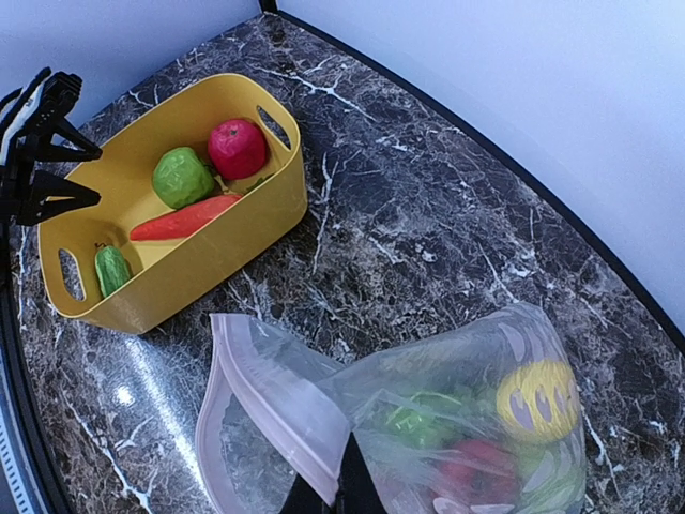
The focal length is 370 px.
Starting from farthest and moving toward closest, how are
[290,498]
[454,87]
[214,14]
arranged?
[214,14] → [454,87] → [290,498]

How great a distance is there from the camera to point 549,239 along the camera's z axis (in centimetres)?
37.8

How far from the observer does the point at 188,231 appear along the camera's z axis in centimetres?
41.3

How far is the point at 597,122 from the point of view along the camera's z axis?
29.9 centimetres

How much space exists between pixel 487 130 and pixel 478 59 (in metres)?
0.103

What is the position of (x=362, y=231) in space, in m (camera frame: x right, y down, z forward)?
(0.034, -0.029, 0.413)

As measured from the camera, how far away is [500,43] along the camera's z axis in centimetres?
34.6

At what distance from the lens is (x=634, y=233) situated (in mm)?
329

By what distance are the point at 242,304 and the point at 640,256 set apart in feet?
1.563

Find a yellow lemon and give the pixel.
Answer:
(537,402)

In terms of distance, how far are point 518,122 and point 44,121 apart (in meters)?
0.499

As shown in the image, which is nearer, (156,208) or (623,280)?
(623,280)

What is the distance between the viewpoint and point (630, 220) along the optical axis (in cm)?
32.3

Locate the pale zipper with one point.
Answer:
(273, 402)

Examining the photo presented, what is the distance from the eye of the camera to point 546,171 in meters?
0.407

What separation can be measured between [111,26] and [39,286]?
50.3 cm

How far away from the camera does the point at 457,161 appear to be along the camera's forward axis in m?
0.439

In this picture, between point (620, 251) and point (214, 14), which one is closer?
point (620, 251)

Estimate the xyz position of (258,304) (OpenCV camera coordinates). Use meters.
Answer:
(-0.080, 0.051, 0.391)
